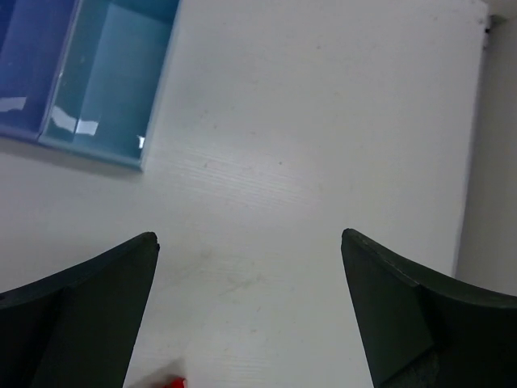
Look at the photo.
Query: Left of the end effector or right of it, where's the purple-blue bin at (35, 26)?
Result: Left.
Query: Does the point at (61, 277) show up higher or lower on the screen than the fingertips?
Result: In the frame, the point at (61, 277) appears lower than the fingertips.
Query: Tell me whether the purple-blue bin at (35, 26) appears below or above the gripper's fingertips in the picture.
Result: The purple-blue bin at (35, 26) appears above the gripper's fingertips in the picture.
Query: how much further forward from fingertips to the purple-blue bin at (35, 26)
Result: Around 9.2 inches to go.
